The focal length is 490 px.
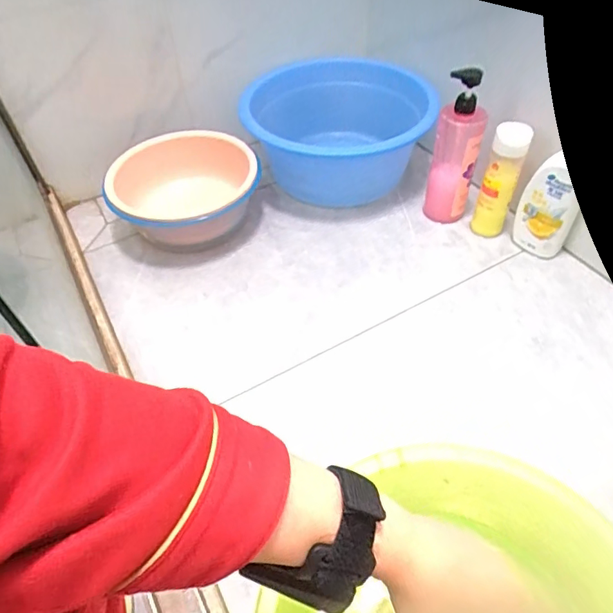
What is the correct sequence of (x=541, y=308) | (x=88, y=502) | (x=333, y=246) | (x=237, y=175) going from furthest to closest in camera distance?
(x=237, y=175) > (x=333, y=246) > (x=541, y=308) > (x=88, y=502)

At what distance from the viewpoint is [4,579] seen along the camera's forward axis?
18.3 centimetres

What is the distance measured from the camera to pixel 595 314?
0.80 m

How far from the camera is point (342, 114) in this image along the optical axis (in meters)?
1.17

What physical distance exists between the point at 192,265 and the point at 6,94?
0.69m

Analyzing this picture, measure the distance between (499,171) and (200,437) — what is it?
0.76 metres

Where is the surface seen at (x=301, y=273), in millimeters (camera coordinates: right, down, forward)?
(-10, -61, 899)

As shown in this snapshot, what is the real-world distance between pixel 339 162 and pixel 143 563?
0.77m

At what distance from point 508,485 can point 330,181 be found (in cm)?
61.5

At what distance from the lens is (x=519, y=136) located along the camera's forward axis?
0.78m

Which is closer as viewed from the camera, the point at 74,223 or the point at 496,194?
the point at 496,194

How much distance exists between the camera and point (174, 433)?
20.9 centimetres

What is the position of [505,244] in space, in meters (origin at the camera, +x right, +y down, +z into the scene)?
(0.371, -0.116, 0.914)

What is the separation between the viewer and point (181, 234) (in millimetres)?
936

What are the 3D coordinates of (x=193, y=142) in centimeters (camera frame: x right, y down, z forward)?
(-23.1, -33.5, 100.0)

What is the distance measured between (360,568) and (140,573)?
0.11 meters

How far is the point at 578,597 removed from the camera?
0.50 meters

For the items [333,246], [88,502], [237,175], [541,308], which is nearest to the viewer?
[88,502]

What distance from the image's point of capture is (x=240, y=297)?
2.848 feet

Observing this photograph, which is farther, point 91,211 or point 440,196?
point 91,211

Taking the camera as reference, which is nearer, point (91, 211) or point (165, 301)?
point (165, 301)

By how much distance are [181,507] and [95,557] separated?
0.04 meters

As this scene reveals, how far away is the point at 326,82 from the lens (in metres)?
1.03
